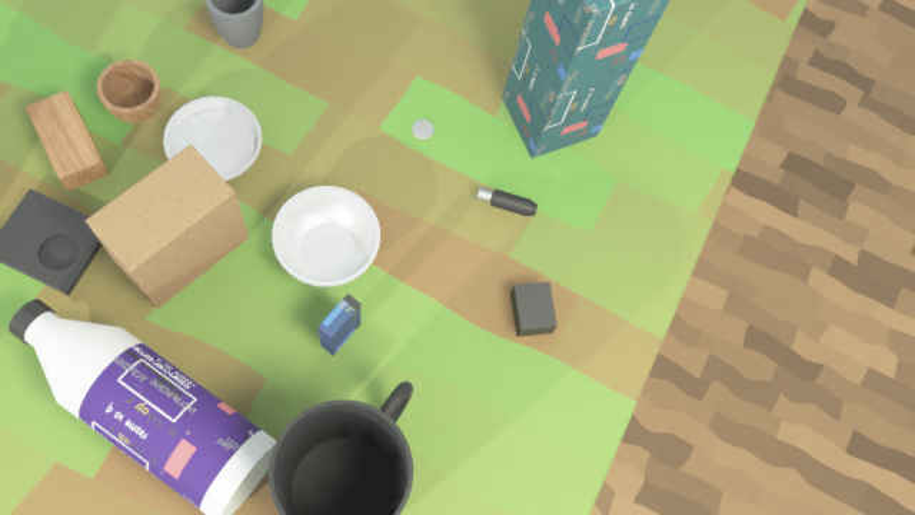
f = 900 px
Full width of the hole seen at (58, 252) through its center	1.2 inches
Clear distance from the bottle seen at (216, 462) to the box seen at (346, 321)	3.1 inches
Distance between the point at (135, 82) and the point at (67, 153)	3.3 inches
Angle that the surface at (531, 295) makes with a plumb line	90°
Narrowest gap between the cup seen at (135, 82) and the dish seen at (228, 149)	0.5 inches
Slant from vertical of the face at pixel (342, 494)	90°
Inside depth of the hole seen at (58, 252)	0.2 inches
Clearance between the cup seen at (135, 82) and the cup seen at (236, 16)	2.5 inches
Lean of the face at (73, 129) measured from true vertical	90°
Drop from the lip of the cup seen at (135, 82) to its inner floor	1.3 inches
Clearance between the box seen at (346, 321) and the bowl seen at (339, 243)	0.6 inches
